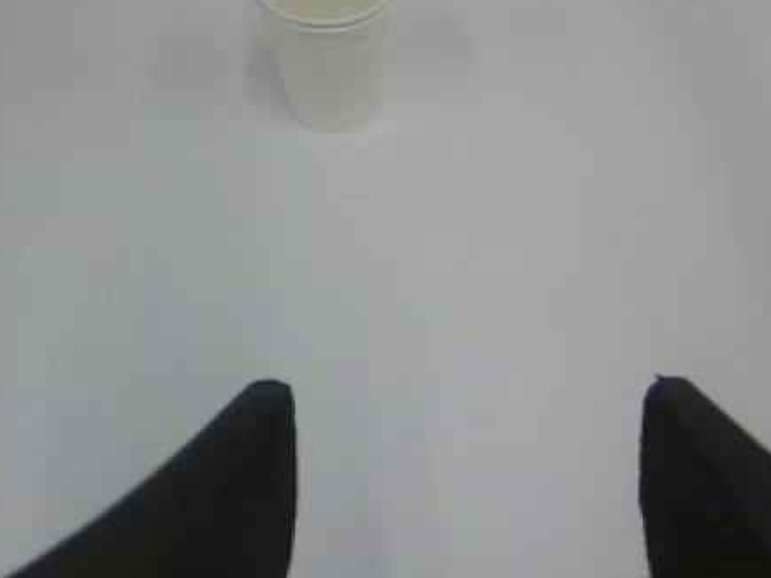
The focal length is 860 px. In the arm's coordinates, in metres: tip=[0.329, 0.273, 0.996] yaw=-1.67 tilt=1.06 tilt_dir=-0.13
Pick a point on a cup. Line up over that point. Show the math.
Cup: at (325, 34)
Going straight down, the gripper lands: below the image
Error right in the image: about -0.057 m
Error up in the image: about 0.278 m
Image right, in the arm's axes = (cos(yaw), sin(yaw)) = (cos(-1.67), sin(-1.67)) = (-0.099, -0.995)
Image up, in the arm's axes = (-sin(yaw), cos(yaw)) = (0.995, -0.099)
Move = error right * image right + error up * image up = -0.057 * (-0.099, -0.995) + 0.278 * (0.995, -0.099) = (0.282, 0.029) m
New position = tip + move = (0.329, 0.273) + (0.282, 0.029) = (0.611, 0.302) m
Length of the move = sqrt(0.282^2 + 0.029^2) = 0.283 m
Lined up before moving (within 0.02 m)? 0.283 >= 0.02, so no
